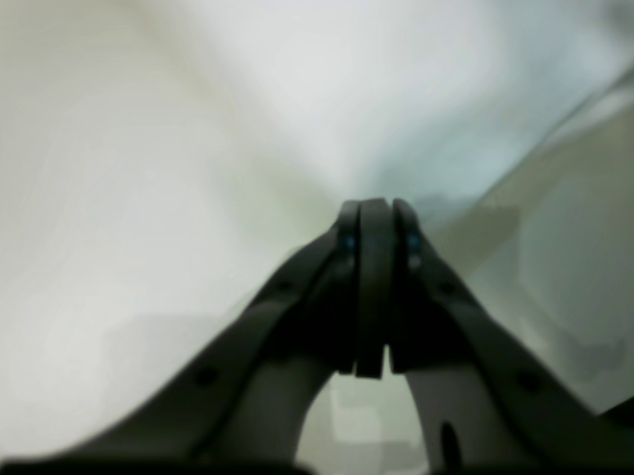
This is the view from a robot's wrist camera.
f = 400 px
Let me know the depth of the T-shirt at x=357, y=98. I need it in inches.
7.1
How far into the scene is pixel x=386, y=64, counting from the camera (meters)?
0.178
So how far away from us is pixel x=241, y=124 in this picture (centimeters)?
17.9
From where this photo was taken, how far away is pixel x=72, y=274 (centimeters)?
18.2
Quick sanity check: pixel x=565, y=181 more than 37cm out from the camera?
Nope
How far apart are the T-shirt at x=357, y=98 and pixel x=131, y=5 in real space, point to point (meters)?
0.097
